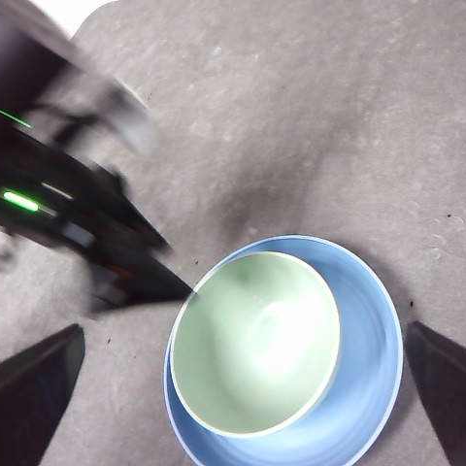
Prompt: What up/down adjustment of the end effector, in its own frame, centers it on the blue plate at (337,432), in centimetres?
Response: down by 17.3 centimetres

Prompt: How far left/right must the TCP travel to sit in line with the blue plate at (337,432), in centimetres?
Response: right by 6.5 centimetres

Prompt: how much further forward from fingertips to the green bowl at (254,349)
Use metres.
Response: 0.208 metres

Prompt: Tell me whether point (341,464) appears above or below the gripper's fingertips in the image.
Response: below

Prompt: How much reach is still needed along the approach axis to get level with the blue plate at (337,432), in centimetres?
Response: 13.4 centimetres

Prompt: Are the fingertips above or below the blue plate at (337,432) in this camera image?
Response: above

